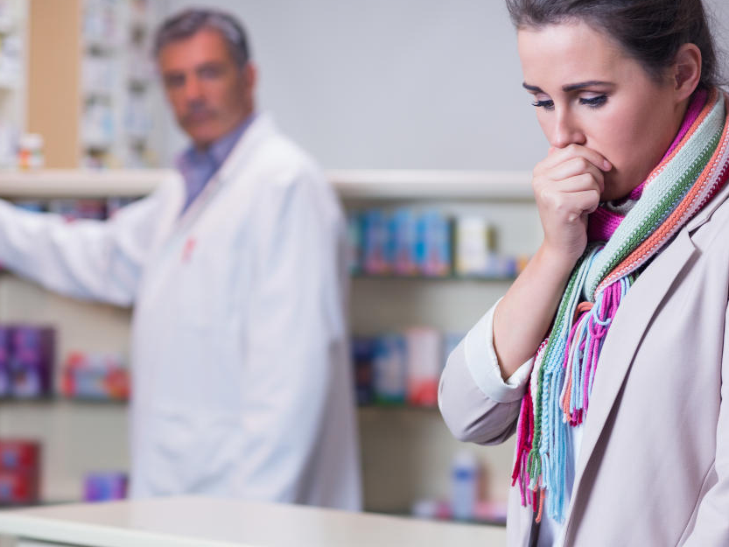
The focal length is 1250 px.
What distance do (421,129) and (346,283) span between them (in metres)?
3.55

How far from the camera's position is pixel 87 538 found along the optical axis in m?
1.98

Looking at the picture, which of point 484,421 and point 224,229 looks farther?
point 224,229

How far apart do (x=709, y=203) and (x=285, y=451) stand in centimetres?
202

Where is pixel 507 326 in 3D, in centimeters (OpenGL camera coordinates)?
(16, -6, -141)

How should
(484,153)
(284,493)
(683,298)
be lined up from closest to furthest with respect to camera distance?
(683,298), (284,493), (484,153)

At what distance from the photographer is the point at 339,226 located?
11.1 ft

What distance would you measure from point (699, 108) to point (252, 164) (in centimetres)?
216

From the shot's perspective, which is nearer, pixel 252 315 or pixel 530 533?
pixel 530 533

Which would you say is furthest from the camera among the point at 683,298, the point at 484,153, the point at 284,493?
the point at 484,153

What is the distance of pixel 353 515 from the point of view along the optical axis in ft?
6.92

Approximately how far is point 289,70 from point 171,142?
2.59 ft

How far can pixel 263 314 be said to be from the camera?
10.6 ft

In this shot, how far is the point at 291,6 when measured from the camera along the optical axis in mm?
7076

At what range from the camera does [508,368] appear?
55.9 inches

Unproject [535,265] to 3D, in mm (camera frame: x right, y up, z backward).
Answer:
(191, 9, -1394)

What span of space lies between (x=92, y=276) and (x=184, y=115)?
0.63 m

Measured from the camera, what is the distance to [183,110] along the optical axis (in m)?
3.45

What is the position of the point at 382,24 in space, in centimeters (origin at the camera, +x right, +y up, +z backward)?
(10, 139, -695)

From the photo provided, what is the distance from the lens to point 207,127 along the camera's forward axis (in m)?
3.44

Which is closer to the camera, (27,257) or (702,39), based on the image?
(702,39)

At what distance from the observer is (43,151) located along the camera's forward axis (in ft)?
19.0

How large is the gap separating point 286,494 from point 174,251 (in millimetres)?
755
